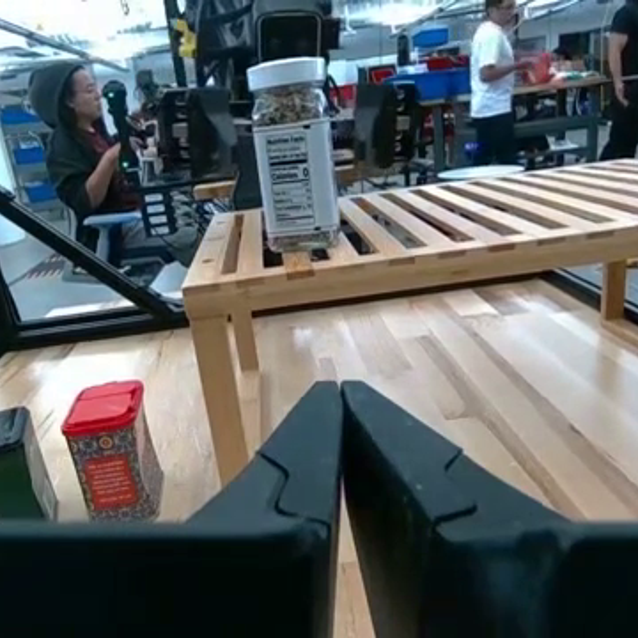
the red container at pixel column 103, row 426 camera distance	36.5 centimeters
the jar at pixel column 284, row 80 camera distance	33.6 centimeters
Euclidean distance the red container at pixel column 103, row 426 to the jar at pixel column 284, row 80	23.8 centimeters
